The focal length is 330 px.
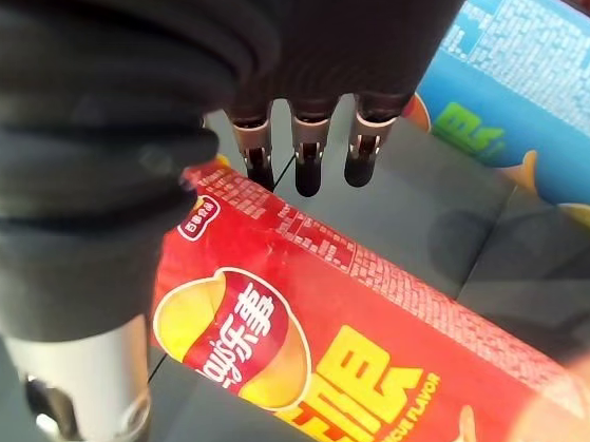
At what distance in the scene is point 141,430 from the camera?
0.236 feet

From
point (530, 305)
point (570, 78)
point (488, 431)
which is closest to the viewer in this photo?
point (488, 431)

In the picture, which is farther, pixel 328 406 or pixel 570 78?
pixel 570 78

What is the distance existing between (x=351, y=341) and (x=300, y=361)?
1.6cm

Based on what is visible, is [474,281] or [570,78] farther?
[474,281]

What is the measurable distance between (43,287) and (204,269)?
0.167 ft

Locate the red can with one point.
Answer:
[363,357]

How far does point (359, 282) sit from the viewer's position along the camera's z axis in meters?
0.103

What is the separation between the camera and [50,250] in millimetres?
46

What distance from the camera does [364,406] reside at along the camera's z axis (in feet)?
0.312

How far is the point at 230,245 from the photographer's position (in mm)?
100

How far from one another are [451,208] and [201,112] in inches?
12.40

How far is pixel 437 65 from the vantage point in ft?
0.514

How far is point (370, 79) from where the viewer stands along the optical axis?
0.079m

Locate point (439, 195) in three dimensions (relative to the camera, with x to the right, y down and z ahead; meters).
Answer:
(0.138, -0.024, 0.328)

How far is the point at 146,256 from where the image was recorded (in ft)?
0.186

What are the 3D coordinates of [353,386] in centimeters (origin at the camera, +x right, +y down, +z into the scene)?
(1.6, 4.7, 9.4)

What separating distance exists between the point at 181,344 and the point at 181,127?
6.7cm
